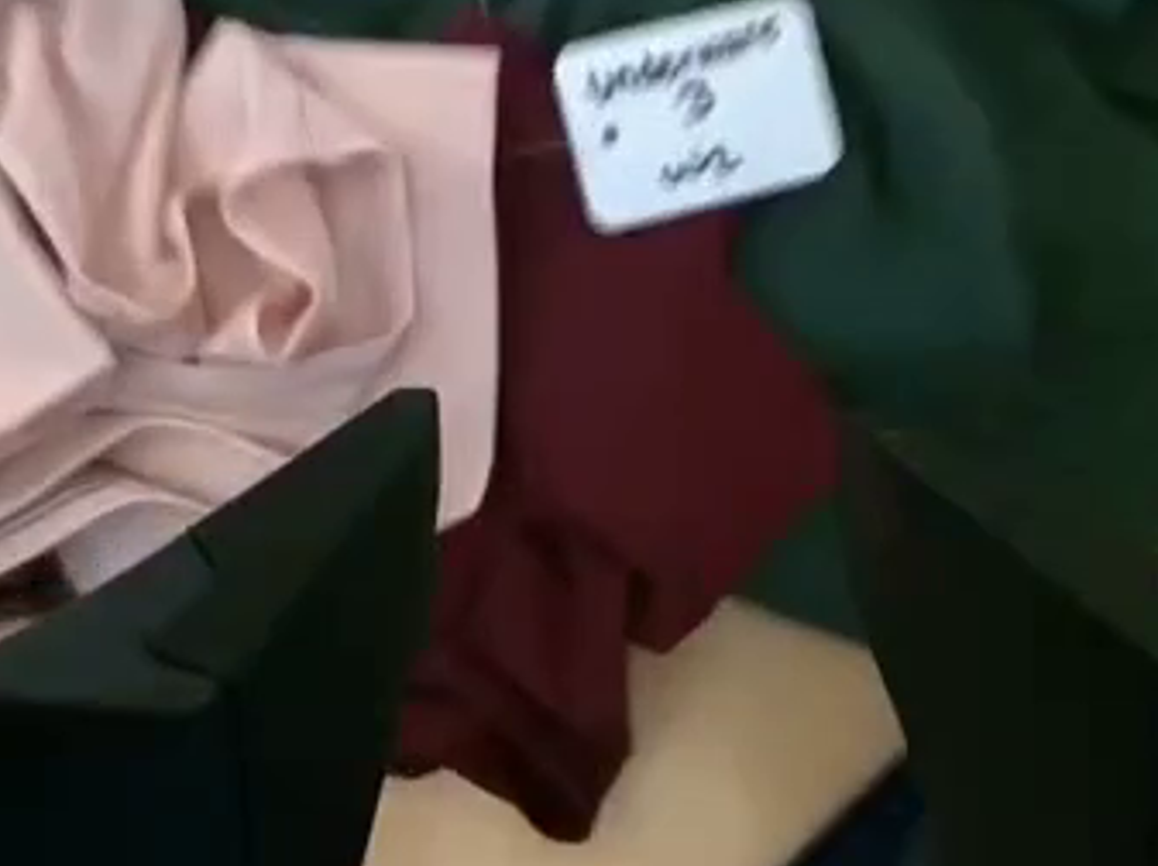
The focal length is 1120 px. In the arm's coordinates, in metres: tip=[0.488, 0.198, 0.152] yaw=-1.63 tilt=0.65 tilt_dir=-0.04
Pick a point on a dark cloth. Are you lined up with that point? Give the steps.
Dark cloth: at (664, 455)
Where the gripper would land, going straight down: (602, 541)
Gap right in the image ≈ 0.013 m
Gap up in the image ≈ 0.016 m
Image right, in the arm's axes = (cos(yaw), sin(yaw)) = (cos(-1.63), sin(-1.63)) = (-0.059, -0.998)
Image up, in the arm's axes = (-sin(yaw), cos(yaw)) = (0.998, -0.059)
Move = gap right · image right + gap up · image up = 0.013 · (-0.059, -0.998) + 0.016 · (0.998, -0.059) = (0.015, -0.014) m
Target = tip + move = (0.488, 0.198) + (0.015, -0.014) = (0.503, 0.184) m
Distance to move = √(0.015² + (-0.014)²) = 0.021 m
Lined up (within 0.02 m)? 0.021 ≥ 0.02, so no
